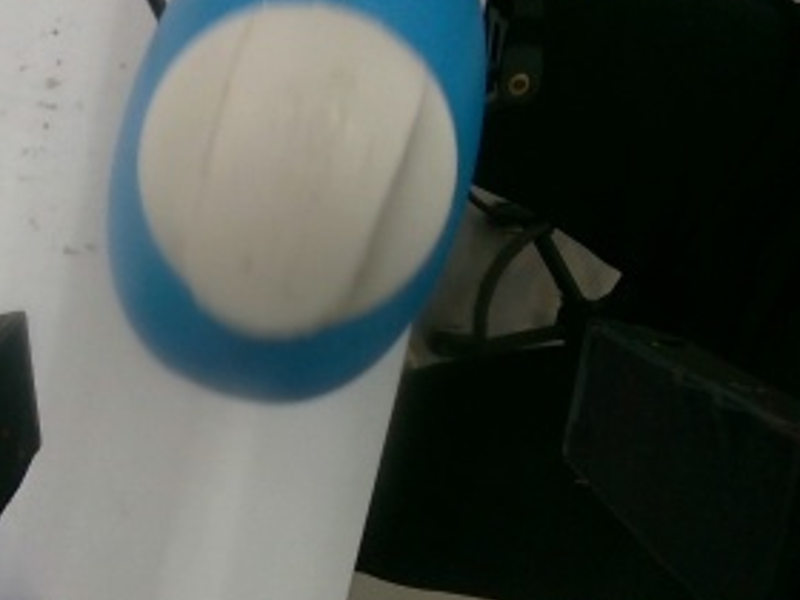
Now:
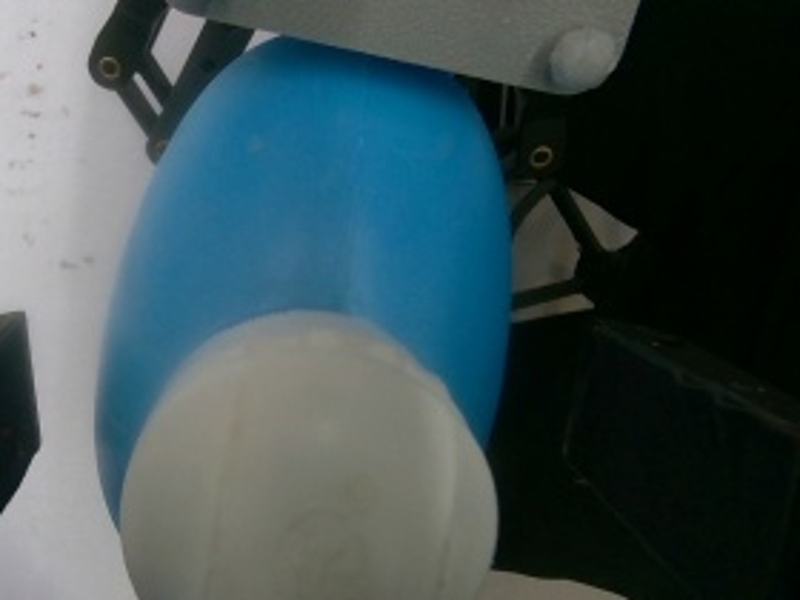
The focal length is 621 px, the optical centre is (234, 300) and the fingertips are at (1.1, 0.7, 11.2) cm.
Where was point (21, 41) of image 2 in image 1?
[44, 38]
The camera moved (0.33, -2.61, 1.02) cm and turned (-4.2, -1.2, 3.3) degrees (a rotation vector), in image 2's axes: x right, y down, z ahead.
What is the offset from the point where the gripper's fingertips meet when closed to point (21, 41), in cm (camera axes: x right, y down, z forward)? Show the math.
Same point in image 1: (44, 38)
Lens distortion: small
Corrected for the turn = (44, 38) rotated by (4.2, 1.2, -3.3) degrees = (36, -4)
Shift in y = -4 − 41 = -45 px
Pixels from centre = -4 − 300 = -304 px
Depth = (focal length × move down − pixels from centre × move ahead) / shift = (621 × (-2.61) − (-304) × 1.02) / (-45) = (-1620.81 − (-310.08)) / (-45) = -1310.73 / (-45) = 29.1 cm
Right of the camera = (x − centre x) × depth / focal length = (21 − 234) × 29.1 / 621 = -10.0 cm
Down from the camera = (y − centre y) × depth / focal length = (41 − 300) × 29.1 / 621 = -12.1 cm
From the fingertips = (right, down, depth) − fingertips = (-10.0, -12.1, 29.1) − (1.1, 0.7, 11.2) = (-11.1, -12.8, 17.9) cm
Between the fingers? no
